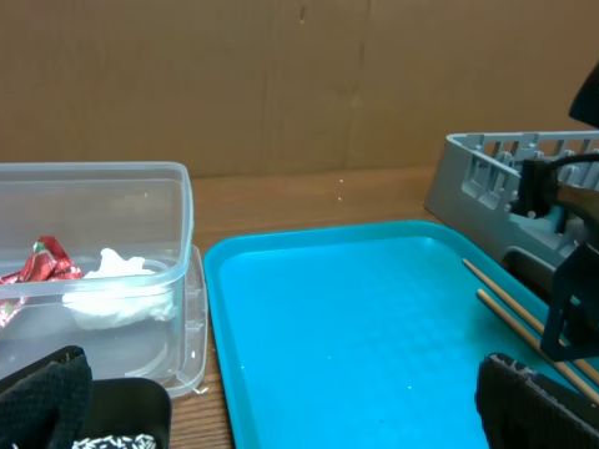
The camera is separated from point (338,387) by 11.8 in.
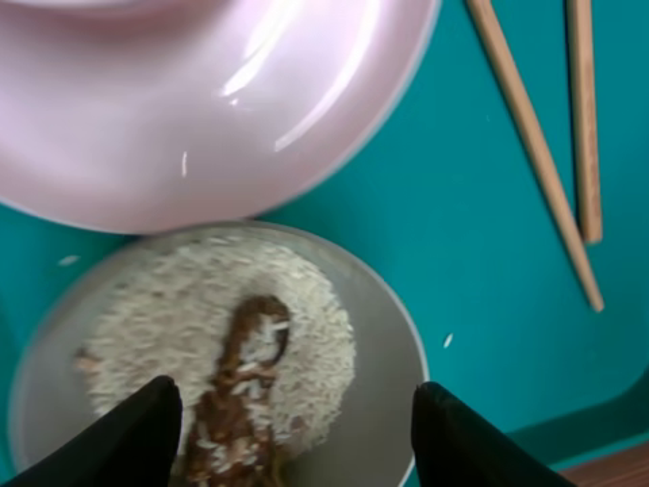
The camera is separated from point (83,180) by 5.4 in.
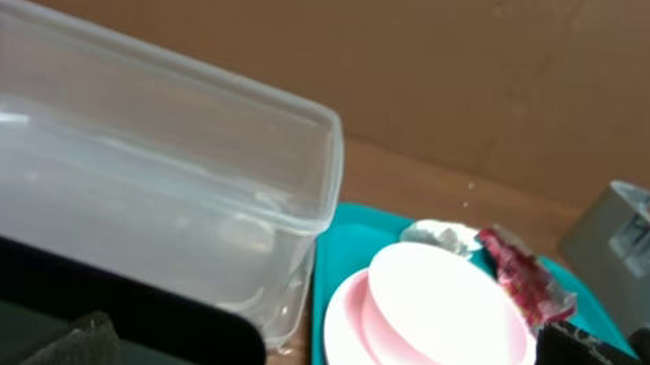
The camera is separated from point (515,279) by 16.3 in.
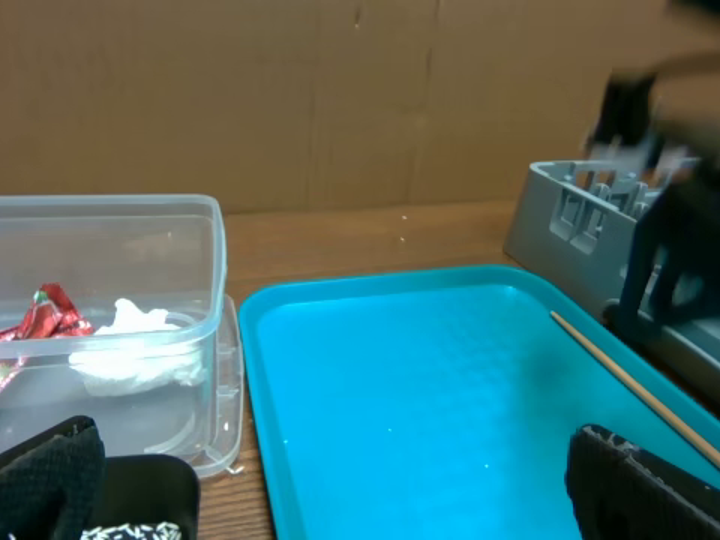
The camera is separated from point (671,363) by 16.3 in.
